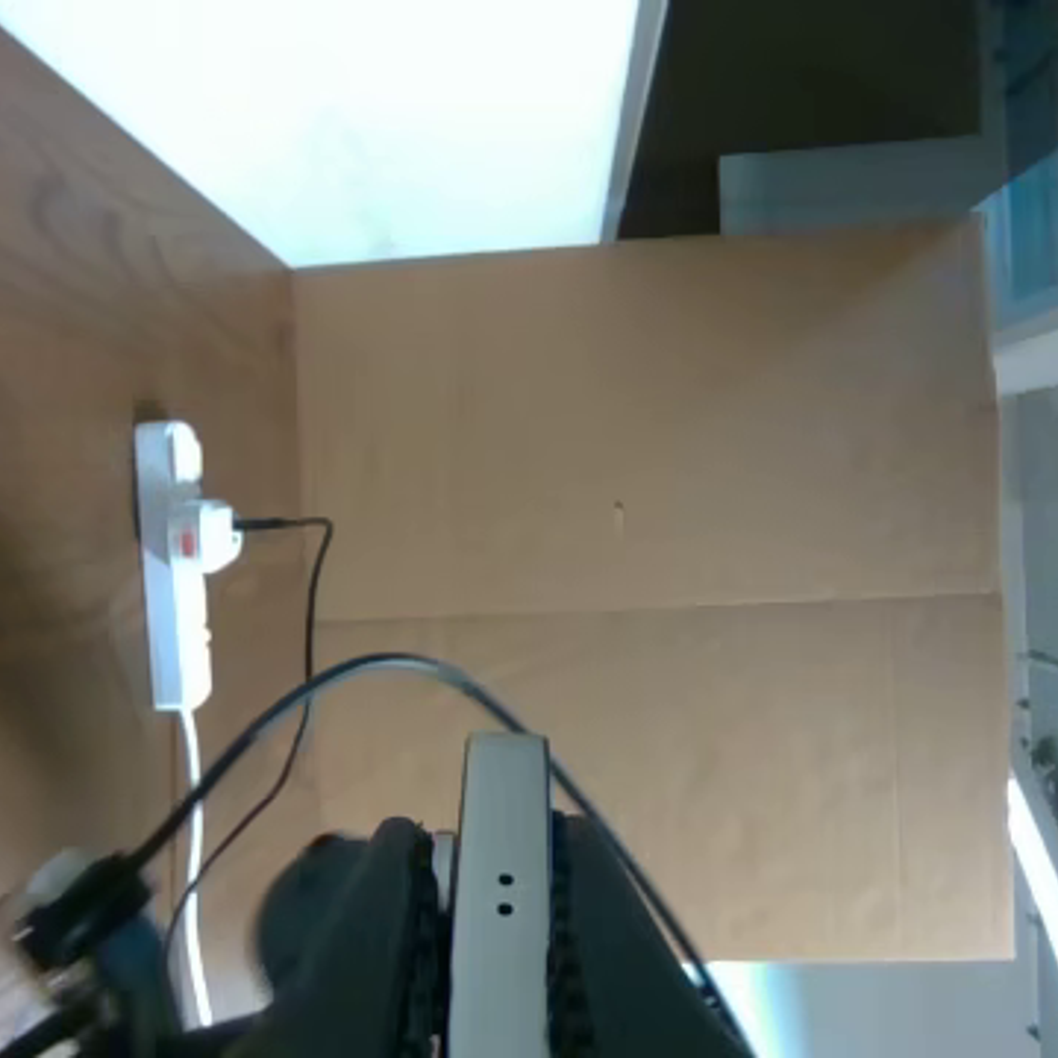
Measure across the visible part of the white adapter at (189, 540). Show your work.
Physical span ≈ 20.8 cm
Opposite edges: (181, 423), (201, 704)
Span in the image = √((201 - 181)² + (704 - 423)²) = 282 px
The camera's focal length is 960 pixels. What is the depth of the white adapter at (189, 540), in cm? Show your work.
Depth = focal length · physical span / span in the image = 960 · 20.8 / 282 = 70.8 cm
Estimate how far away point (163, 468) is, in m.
0.666
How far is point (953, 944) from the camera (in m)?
1.022
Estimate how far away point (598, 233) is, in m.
1.009
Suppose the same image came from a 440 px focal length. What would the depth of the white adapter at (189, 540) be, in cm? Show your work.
Depth = focal length · physical span / span in the image = 440 · 20.8 / 282 = 32.5 cm
